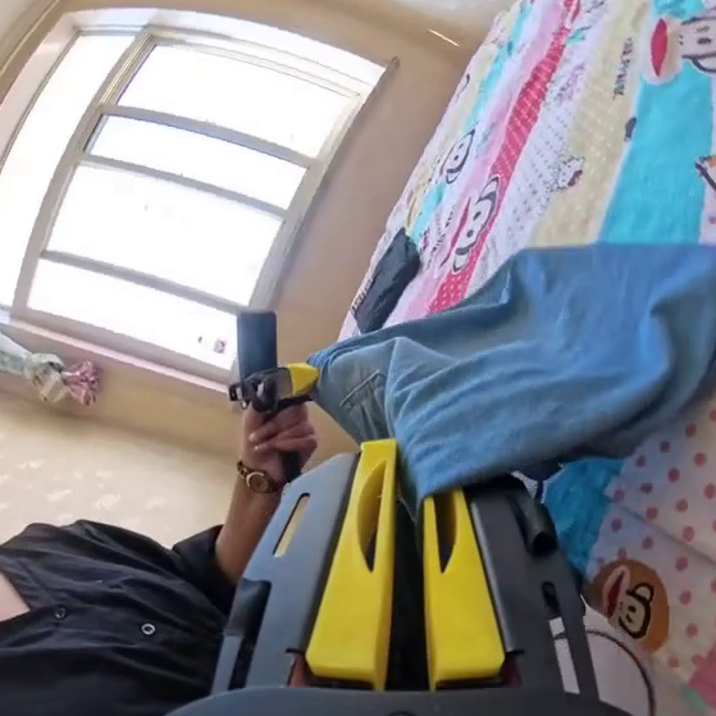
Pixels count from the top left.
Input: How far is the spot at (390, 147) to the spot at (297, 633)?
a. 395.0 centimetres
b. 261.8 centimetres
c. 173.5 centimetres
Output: c.
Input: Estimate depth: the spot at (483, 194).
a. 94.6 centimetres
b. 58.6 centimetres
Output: b.
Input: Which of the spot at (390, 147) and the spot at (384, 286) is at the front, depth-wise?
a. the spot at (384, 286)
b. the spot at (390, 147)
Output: a.
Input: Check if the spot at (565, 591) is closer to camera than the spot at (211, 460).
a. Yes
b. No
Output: a.
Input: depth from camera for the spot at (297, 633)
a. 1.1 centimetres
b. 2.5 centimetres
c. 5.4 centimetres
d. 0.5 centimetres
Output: c.
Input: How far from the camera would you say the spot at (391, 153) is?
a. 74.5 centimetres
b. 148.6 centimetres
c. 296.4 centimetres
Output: b.
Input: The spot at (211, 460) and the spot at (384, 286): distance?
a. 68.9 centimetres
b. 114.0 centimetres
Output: b.
